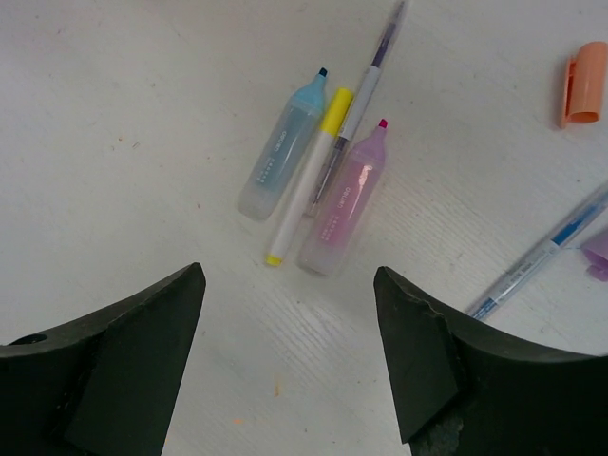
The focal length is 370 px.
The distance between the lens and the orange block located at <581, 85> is 204 millimetres.
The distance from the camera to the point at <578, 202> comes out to 219 millimetres.
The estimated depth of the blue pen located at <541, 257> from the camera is 215 millimetres.
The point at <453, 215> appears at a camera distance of 232 millimetres.
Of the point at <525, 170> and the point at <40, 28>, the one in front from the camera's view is the point at <525, 170>.
